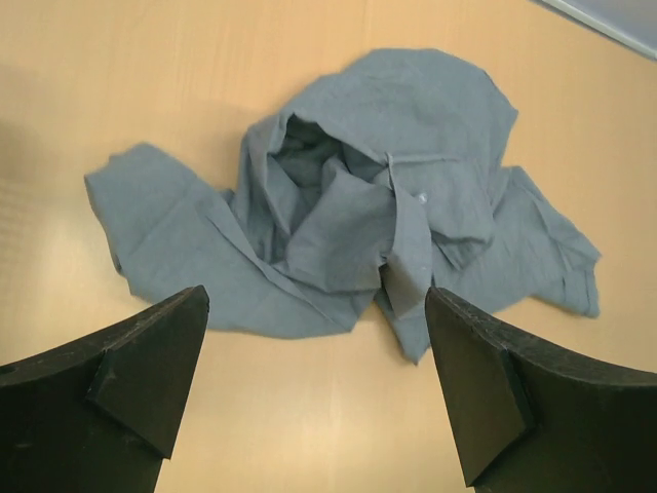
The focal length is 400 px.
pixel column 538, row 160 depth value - 56.8 centimeters.
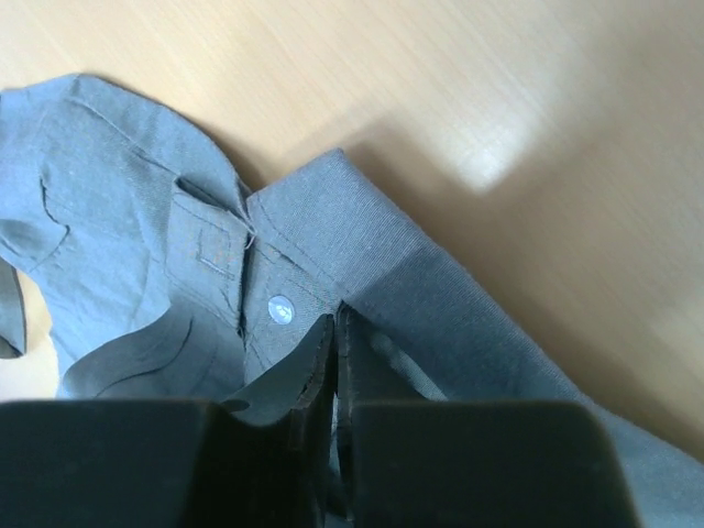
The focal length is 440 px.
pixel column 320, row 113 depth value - 13.2 centimeters.
